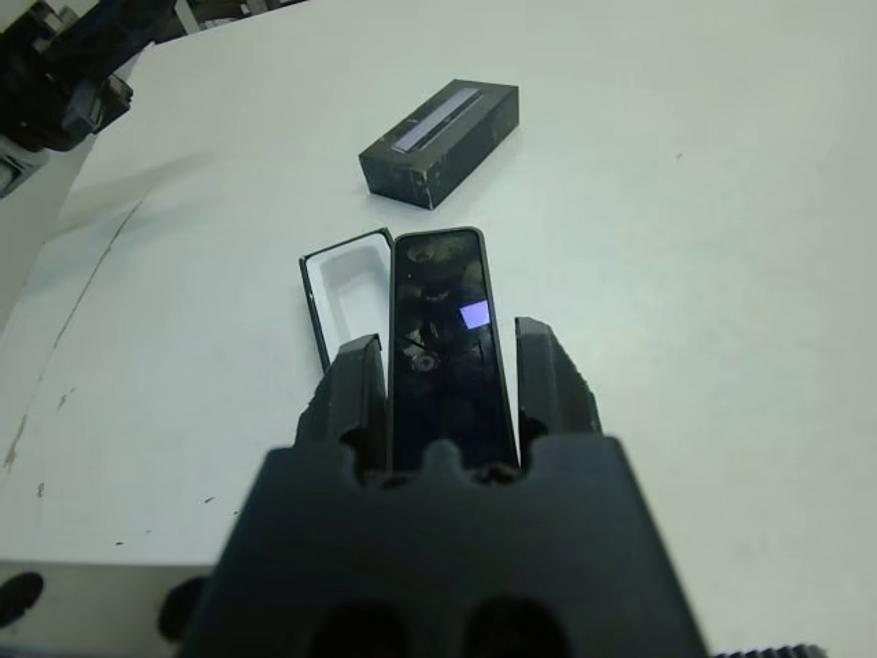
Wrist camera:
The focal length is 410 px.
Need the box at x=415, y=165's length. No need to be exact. 12 cm
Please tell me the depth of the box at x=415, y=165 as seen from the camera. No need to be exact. 24 cm
